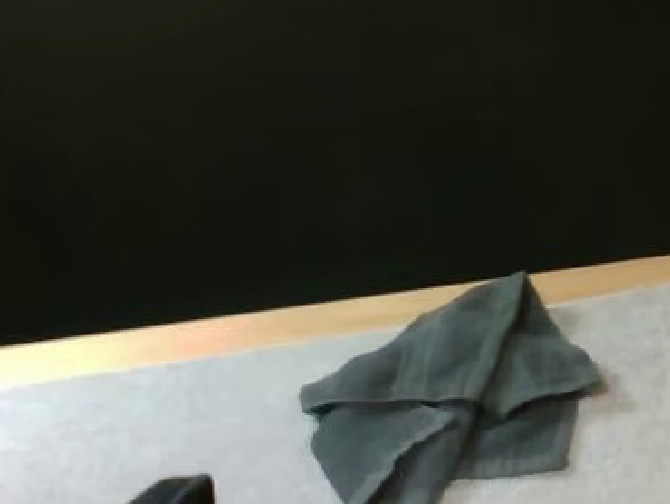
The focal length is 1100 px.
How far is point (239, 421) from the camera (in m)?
0.761
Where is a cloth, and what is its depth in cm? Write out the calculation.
Position in the image: (469, 396)
Endpoints: (328, 480), (576, 347)
Size in pixels = sqrt((576 - 328)^2 + (480 - 347)^2) = 281 px
True size ≈ 19.2 cm
Distance from the camera = focal length * true size / size in pixels = 1100 * 19.2 / 281 = 75.2 cm
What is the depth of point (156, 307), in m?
1.437
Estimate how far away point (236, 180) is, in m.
1.345
